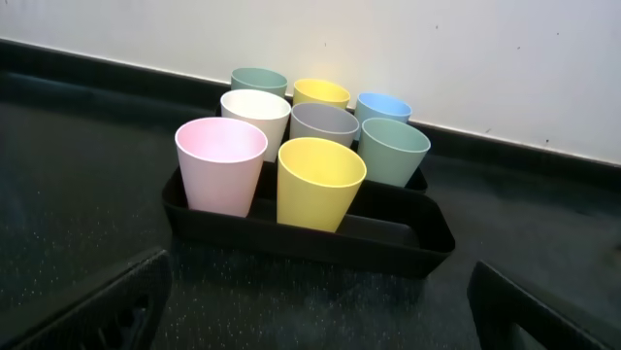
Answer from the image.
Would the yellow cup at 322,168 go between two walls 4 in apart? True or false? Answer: true
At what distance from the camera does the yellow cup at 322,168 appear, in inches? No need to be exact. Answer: 12 in
